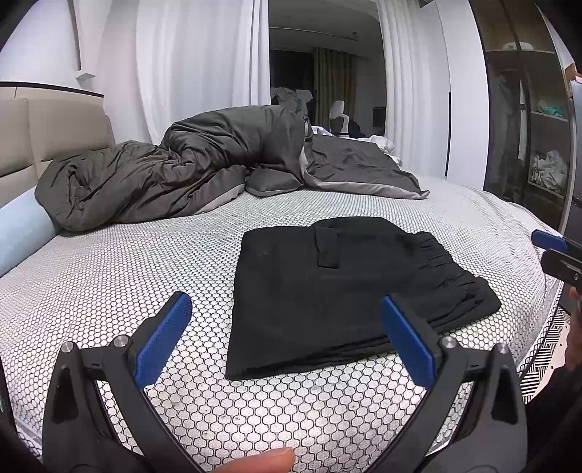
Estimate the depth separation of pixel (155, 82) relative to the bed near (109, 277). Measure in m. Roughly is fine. Depth difference is 1.11m.
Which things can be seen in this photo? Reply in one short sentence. A bed with a patterned sheet, a dark grey duvet, a black garment, white curtains, a padded headboard, shelves and gripper jaws are in view.
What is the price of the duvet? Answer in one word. Unknown
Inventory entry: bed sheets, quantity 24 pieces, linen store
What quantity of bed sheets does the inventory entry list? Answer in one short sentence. The entry lists 24 pieces.
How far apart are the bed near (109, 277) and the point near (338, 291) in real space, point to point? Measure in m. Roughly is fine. roughly 0.39m
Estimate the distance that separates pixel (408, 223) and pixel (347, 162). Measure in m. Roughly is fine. Straight line: 0.57m.
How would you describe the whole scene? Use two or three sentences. This is a bedroom seen from a gripper held over a bed, with a piece of dark clothing laid out on the patterned sheet. A rumpled duvet is pushed toward the far side of the bed. Behind it are pale curtains and a mirror-like opening, with shelves off to the right.
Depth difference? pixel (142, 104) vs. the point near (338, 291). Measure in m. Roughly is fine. 1.22m behind.
